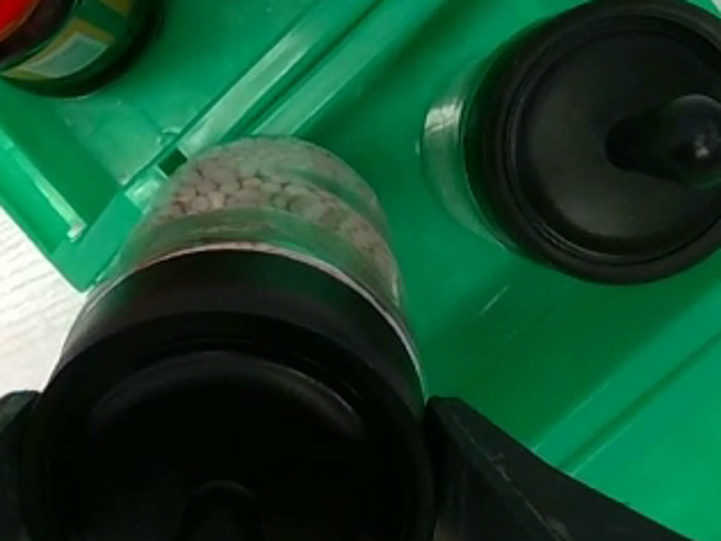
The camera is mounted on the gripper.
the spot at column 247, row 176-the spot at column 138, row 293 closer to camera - the spot at column 138, row 293
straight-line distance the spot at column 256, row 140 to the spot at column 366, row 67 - 3.4 centimetres
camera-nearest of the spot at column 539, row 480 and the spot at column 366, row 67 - the spot at column 539, row 480
